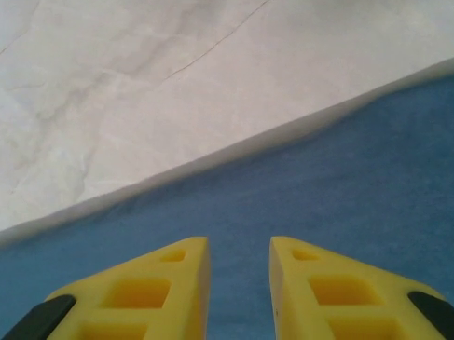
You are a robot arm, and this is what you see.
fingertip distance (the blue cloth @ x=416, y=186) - 92 millimetres
